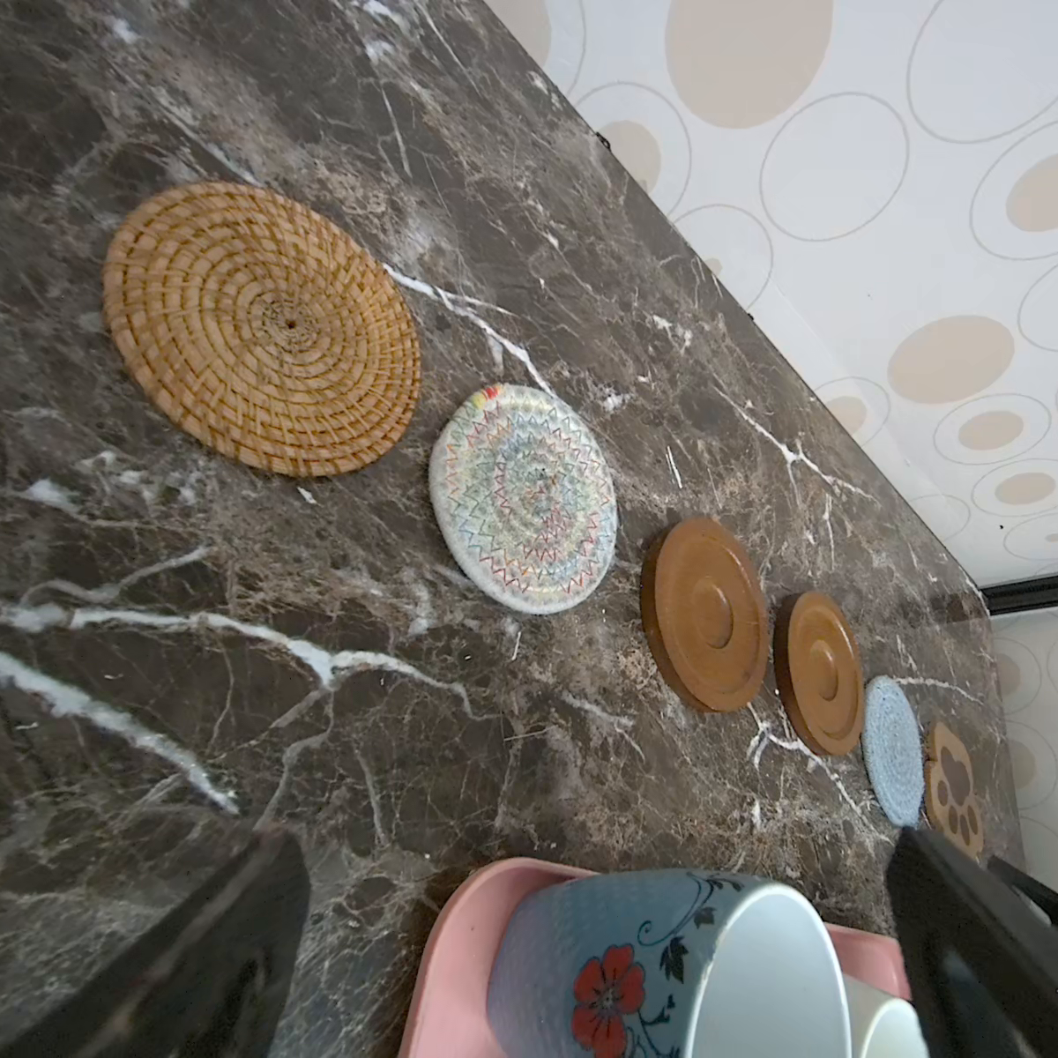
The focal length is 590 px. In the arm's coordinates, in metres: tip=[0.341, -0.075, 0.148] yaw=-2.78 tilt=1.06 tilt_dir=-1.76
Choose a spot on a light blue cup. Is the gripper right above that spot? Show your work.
Light blue cup: pixel (585, 962)
Where the gripper would land: (289, 830)
Gap right in the picture: about 0.070 m
Gap up in the picture: about -0.035 m
Picture right, in the arm's axes = (cos(yaw), sin(yaw)) = (cos(-2.78), sin(-2.78)) = (-0.935, -0.354)
Picture up, in the arm's axes = (-sin(yaw), cos(yaw)) = (0.354, -0.935)
Move = gap right * picture right + gap up * picture up = 0.070 * (-0.935, -0.354) + (-0.035) * (0.354, -0.935) = (-0.078, 0.008) m
Goal = tip + move = (0.341, -0.075) + (-0.078, 0.008) = (0.263, -0.067) m
Distance to move = sqrt((-0.078)^2 + 0.008^2) = 0.078 m
Lined up (within 0.02 m)? 0.078 >= 0.02, so no
